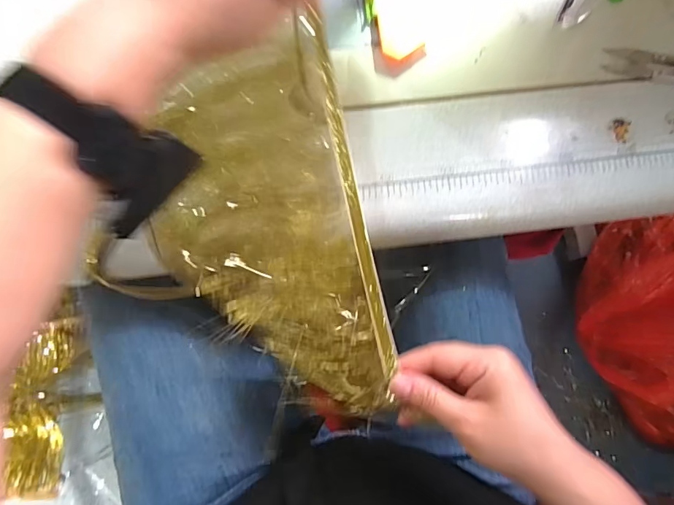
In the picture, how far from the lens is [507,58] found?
1.271 ft

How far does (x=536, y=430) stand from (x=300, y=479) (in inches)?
8.20

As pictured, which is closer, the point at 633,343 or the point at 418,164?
the point at 418,164

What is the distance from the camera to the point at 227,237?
377mm

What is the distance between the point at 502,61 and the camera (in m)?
0.387

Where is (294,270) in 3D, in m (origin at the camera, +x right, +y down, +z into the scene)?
(-0.033, 0.014, 0.370)

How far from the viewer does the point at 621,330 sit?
805mm

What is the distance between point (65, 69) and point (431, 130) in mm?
258

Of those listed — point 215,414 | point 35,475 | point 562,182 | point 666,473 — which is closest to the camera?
point 562,182

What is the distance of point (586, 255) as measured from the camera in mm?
1001

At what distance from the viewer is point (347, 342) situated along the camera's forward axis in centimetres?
33.9

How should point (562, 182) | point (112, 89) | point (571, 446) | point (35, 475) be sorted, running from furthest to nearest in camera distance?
point (35, 475) → point (562, 182) → point (571, 446) → point (112, 89)

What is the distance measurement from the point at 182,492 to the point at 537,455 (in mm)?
341

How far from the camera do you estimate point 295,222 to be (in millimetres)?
366

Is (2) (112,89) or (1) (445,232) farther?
(1) (445,232)

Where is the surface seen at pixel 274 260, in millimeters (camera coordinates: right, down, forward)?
(-49, 7, 373)

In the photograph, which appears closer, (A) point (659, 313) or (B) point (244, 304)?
(B) point (244, 304)

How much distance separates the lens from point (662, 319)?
764mm

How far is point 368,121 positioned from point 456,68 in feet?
0.296

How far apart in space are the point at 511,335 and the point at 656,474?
0.860m

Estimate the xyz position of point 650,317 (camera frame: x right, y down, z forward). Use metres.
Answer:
(0.548, 0.112, 0.771)

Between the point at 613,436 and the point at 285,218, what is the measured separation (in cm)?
104.3

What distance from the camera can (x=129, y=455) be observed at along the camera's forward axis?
462 millimetres
